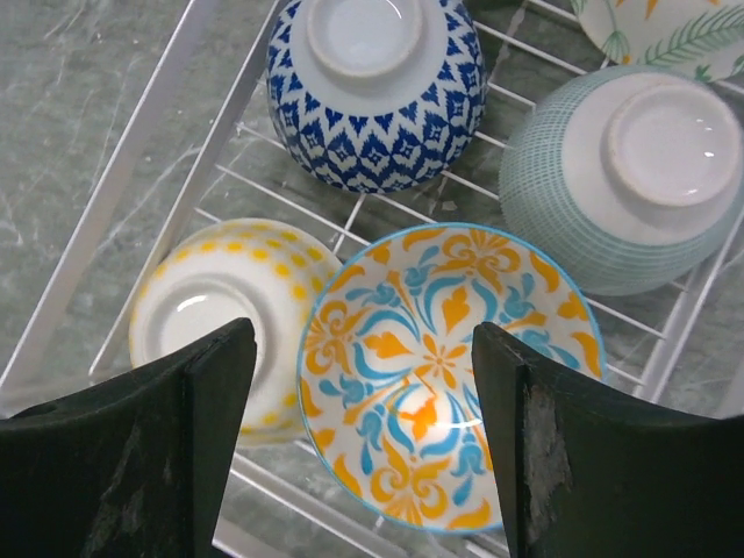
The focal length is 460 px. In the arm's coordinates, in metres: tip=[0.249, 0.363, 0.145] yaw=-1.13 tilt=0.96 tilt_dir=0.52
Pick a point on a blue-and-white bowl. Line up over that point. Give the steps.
Blue-and-white bowl: pixel (376, 81)
Spot straight below the gripper: (390, 321)
Offset right in the image ≈ -0.002 m
Offset up in the image ≈ 0.101 m
Image right, in the arm's axes = (cos(yaw), sin(yaw)) = (cos(-1.13), sin(-1.13)) = (0.427, -0.904)
Image up, in the arm's axes = (-sin(yaw), cos(yaw)) = (0.904, 0.427)
Move = offset right × image right + offset up × image up = -0.002 × (0.427, -0.904) + 0.101 × (0.904, 0.427) = (0.090, 0.045) m
New position = tip + move = (0.249, 0.363) + (0.090, 0.045) = (0.339, 0.408) m
Distance to move = √(0.090² + 0.045²) = 0.101 m
Lined up to begin with (within 0.02 m)? 0.101 ≥ 0.02, so no
